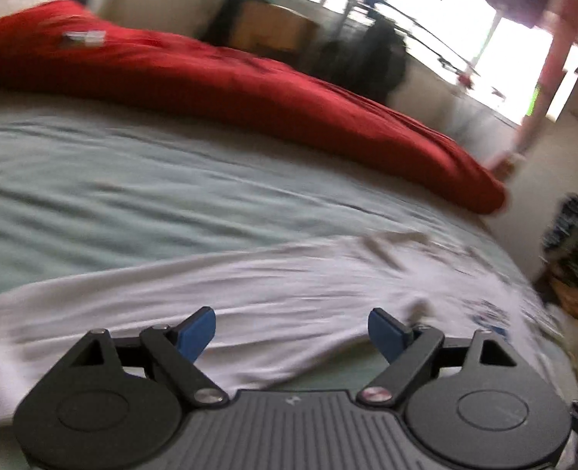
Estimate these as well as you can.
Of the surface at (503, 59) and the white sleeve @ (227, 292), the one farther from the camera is the surface at (503, 59).
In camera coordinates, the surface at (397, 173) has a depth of 66.0 centimetres.
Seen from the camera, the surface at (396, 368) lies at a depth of 7.0 centimetres.
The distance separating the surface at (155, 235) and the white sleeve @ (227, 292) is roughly 8.1 centimetres.
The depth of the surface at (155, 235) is 22.8 centimetres.
